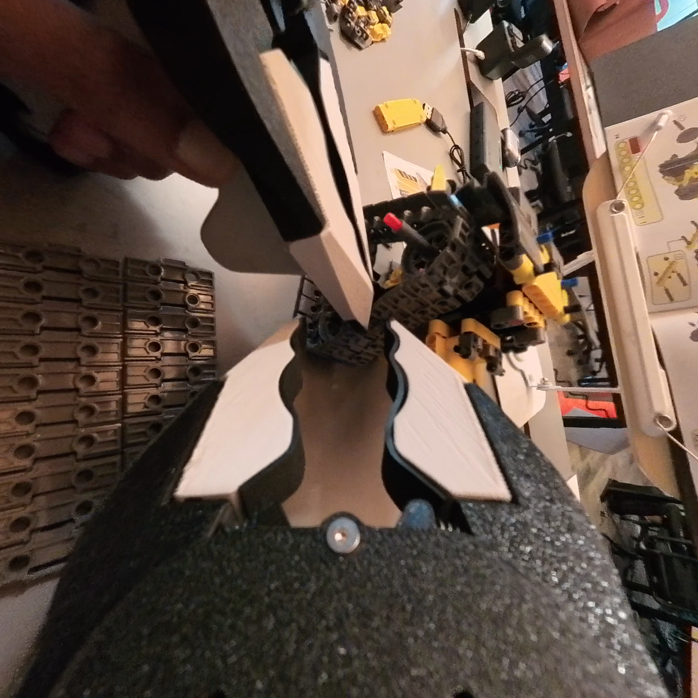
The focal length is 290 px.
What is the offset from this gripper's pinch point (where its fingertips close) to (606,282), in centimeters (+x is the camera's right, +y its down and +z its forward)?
(24.4, -4.9, 12.4)

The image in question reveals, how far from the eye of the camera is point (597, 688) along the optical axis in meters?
0.037

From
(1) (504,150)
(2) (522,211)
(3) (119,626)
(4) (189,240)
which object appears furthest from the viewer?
(1) (504,150)

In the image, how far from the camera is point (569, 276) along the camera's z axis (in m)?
1.893

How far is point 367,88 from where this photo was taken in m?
0.284

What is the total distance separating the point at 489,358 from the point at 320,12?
0.162 meters

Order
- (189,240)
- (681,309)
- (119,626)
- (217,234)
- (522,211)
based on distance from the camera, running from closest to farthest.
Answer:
(119,626), (217,234), (522,211), (189,240), (681,309)

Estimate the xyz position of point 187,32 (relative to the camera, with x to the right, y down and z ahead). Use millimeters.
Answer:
(-29, -57, 52)

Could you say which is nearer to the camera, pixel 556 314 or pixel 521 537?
pixel 521 537

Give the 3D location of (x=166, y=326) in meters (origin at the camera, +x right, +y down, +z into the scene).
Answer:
(-0.086, -0.011, 0.139)

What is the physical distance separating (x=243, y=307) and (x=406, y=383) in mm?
115

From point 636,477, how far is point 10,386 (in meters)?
6.307

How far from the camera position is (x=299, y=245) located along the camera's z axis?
94 mm

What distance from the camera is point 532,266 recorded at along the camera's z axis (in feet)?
0.430

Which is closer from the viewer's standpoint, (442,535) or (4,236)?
(442,535)

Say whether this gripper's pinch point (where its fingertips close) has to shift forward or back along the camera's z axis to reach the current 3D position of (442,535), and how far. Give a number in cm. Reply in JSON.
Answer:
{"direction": "back", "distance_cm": 10.1}

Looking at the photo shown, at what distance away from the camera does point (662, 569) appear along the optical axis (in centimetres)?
260.6

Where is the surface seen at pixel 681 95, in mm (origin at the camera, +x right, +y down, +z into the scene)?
(298, -227, 262)

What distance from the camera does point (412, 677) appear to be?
38 millimetres

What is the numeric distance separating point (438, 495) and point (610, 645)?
0.100 feet

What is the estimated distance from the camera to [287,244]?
9.4 cm

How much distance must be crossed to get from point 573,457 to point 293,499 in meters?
3.646

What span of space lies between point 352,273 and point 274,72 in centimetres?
5.9

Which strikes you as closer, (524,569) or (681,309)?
(524,569)

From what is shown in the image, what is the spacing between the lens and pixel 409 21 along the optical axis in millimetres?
361

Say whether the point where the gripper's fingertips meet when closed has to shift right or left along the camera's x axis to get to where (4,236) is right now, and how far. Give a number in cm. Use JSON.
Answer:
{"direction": "left", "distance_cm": 13.3}

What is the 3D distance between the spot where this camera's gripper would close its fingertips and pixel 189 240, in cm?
9.6
